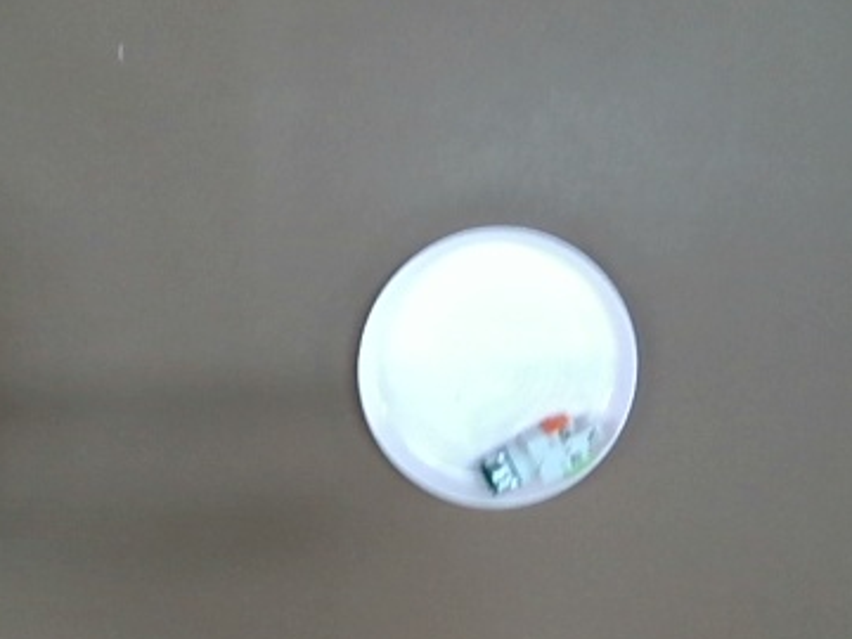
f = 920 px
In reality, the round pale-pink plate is 7.4 inches wide.
